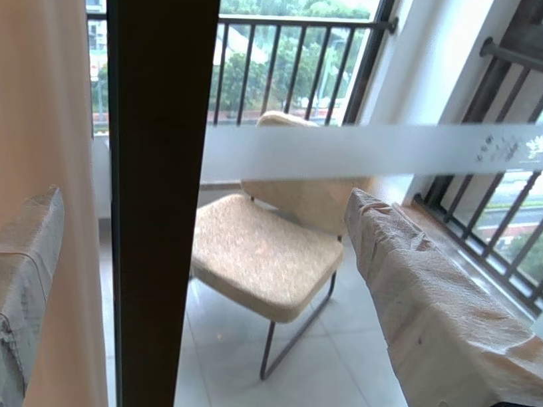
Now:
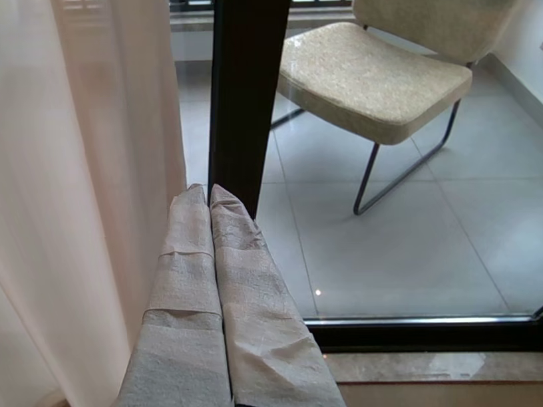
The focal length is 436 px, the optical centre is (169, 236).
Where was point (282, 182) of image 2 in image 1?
[192, 347]
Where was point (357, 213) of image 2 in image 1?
[264, 377]
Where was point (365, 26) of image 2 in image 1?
[252, 198]
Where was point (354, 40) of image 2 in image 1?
[244, 214]
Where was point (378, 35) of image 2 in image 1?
[264, 207]
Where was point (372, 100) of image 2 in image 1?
[265, 280]
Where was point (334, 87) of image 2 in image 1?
[231, 267]
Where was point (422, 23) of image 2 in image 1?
[298, 203]
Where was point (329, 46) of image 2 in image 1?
[224, 221]
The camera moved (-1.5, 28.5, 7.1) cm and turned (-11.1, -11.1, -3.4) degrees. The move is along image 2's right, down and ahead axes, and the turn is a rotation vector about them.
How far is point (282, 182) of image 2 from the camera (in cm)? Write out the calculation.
Match in image 1: (192, 347)
Lens distortion: small
Without the rotation = (192, 347) rotated by (11.1, 11.1, 3.4) degrees = (273, 266)
Parallax in y = 266 - 182 = 84 px
Pixels from centre = 266 - 236 = 30 px
Depth = (focal length · move down - pixels from centre · move ahead) / parallax = (436 · 28.5 - 30 · 7.1) / 84 = (12426 - 213) / 84 = 12213 / 84 = 145.4 cm
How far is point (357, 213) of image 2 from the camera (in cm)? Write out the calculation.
Match in image 1: (264, 377)
Lens distortion: small
Without the rotation = (264, 377) rotated by (11.1, 11.1, 3.4) degrees = (345, 302)
Parallax in y = 302 - 213 = 89 px
Pixels from centre = 302 - 236 = 66 px
Depth = (focal length · move down - pixels from centre · move ahead) / parallax = (436 · 28.5 - 66 · 7.1) / 89 = (12426 - 468.6) / 89 = 11957.4 / 89 = 134.4 cm
